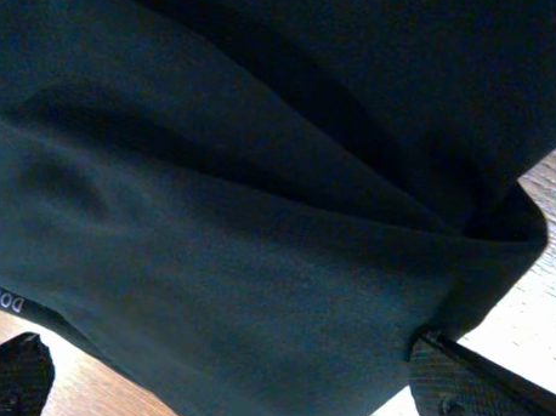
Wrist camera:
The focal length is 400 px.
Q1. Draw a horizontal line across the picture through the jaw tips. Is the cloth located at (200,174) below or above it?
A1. above

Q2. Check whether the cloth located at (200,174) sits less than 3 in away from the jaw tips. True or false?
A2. true

